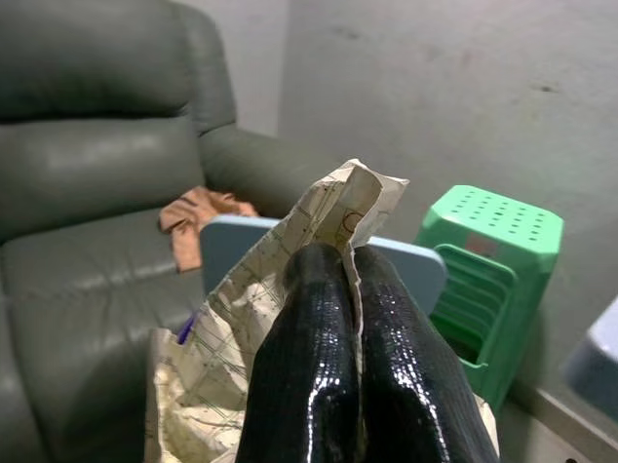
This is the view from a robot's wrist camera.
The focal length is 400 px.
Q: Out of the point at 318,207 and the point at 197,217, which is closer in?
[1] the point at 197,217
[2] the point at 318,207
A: 2
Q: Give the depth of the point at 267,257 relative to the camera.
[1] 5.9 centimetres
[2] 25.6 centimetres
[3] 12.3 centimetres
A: 3
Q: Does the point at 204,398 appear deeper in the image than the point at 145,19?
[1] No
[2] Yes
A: 1
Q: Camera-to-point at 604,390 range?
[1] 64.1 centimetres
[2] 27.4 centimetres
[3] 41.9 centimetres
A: 2
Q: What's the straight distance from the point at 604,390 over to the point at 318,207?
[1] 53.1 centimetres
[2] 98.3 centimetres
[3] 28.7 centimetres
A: 3
